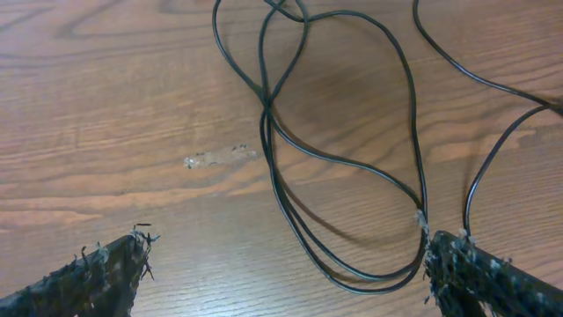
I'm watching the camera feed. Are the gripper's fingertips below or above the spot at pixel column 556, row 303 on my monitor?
above

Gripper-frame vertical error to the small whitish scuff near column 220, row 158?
down: 6.5 centimetres

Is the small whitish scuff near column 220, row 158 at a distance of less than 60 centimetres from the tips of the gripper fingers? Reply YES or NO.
YES

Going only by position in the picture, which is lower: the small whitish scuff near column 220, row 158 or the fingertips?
the fingertips

